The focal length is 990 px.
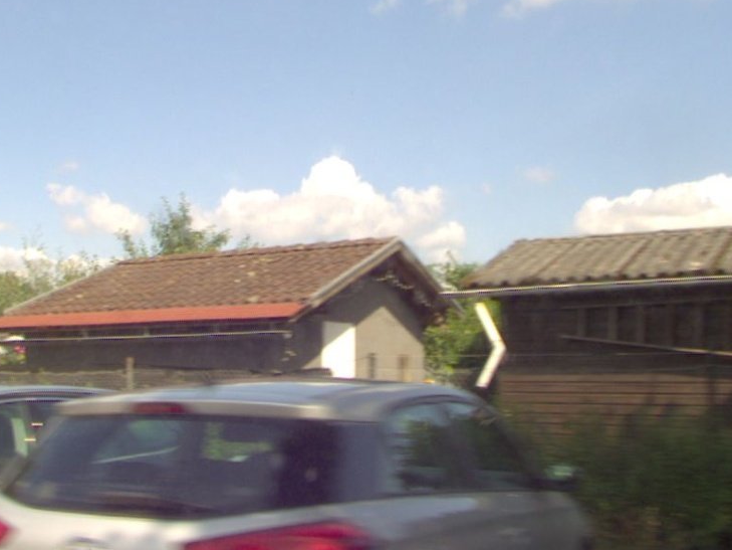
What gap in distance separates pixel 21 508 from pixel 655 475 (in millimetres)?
6048

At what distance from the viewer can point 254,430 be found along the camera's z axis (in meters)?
3.17

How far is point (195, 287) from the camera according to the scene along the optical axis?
1380cm

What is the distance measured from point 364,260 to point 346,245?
94 cm

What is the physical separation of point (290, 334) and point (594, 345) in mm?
3340

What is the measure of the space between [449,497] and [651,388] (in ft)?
23.5

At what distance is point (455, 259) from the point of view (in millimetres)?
21443

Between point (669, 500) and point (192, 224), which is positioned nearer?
point (669, 500)

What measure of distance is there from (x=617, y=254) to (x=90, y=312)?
6841 mm

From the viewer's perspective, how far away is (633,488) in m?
8.09

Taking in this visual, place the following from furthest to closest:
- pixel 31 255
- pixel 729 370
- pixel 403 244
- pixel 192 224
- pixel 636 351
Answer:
pixel 192 224, pixel 31 255, pixel 403 244, pixel 636 351, pixel 729 370

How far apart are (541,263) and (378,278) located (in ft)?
10.1

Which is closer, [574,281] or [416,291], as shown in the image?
[574,281]

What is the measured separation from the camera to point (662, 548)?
26.5ft

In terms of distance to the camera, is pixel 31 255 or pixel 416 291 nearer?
pixel 416 291

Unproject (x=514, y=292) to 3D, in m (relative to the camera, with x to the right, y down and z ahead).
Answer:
(1.56, 0.20, 10.88)

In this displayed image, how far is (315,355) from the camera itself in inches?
506

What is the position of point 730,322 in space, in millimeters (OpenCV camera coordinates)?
(3570, 474, 10305)

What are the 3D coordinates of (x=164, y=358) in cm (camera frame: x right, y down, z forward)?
(-264, 104, 1256)

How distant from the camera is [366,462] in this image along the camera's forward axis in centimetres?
319

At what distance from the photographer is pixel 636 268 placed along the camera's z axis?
35.1 feet

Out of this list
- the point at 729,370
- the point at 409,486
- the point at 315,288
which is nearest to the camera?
the point at 409,486

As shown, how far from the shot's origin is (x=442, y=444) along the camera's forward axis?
157 inches
